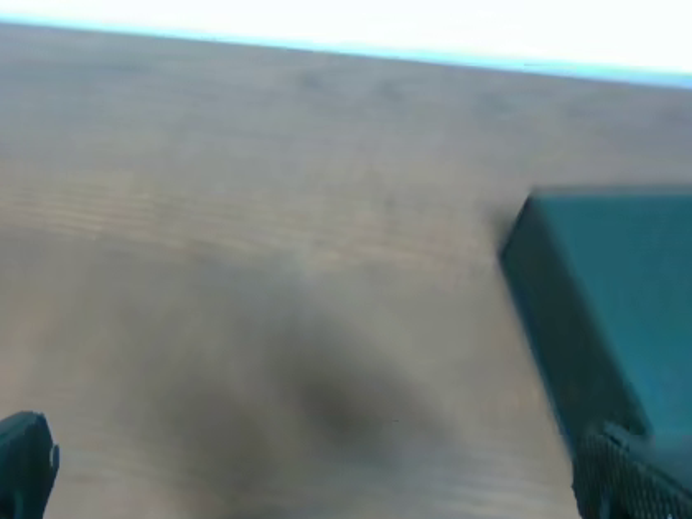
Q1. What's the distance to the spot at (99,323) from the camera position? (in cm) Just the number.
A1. 37.0

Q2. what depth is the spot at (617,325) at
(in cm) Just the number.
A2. 31.4

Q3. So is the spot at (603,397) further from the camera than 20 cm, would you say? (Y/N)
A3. Y

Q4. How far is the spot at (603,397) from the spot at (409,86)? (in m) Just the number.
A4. 0.404

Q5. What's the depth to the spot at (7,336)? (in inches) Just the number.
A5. 14.0

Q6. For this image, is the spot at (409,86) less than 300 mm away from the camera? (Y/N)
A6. N

